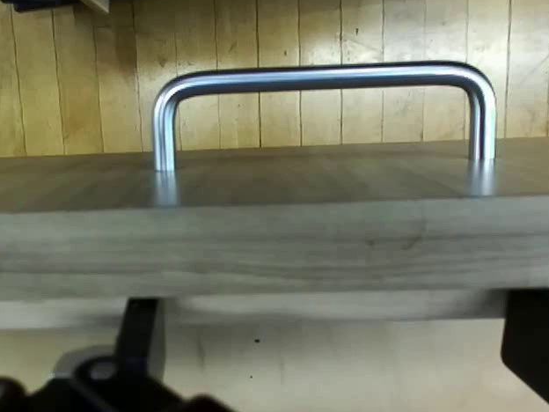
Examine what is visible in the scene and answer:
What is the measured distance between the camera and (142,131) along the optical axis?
93.0cm

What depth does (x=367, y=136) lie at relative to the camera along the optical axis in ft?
3.12

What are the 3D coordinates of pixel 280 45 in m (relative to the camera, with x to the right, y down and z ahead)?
(0.006, -0.227, 0.923)

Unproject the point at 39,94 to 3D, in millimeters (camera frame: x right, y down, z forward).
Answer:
(-343, -162, 915)

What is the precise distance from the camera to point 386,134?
0.95 metres

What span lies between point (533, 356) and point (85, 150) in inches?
33.73

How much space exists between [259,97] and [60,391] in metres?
0.84

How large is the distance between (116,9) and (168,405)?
2.914ft

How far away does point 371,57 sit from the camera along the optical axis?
931 millimetres

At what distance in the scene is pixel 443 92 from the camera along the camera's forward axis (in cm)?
94.5

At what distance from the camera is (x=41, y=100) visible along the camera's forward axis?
3.006 ft

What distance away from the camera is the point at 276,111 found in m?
0.94

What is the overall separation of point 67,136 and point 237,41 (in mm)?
283

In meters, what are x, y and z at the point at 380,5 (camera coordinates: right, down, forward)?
(0.145, -0.278, 0.922)

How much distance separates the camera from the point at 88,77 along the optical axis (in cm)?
91.5

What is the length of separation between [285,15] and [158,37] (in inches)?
7.15

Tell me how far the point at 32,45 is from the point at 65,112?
10.5 cm

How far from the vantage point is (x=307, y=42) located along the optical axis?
3.034 ft
